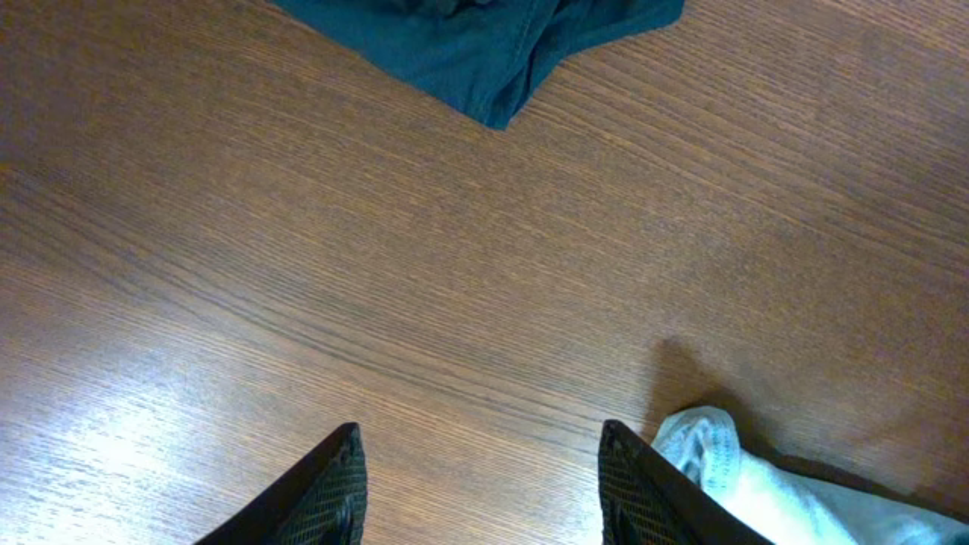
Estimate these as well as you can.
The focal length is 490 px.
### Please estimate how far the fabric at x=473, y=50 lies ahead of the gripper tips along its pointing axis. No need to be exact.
The fabric at x=473, y=50 is 6in ahead.

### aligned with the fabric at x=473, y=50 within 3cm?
no

